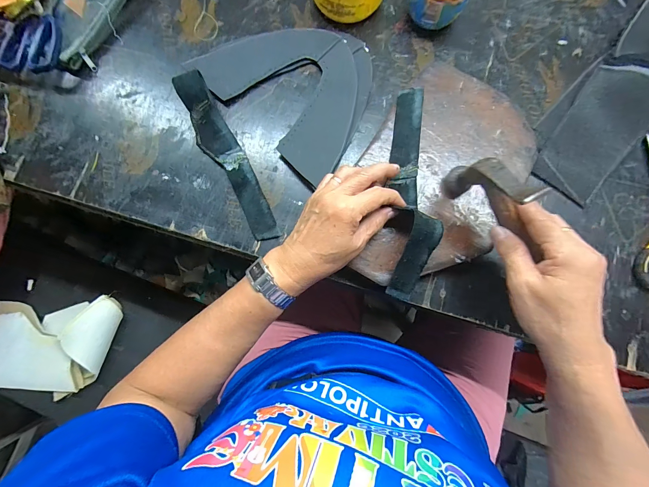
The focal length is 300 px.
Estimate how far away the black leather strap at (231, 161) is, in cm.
34.0
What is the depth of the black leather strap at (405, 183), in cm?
32.8
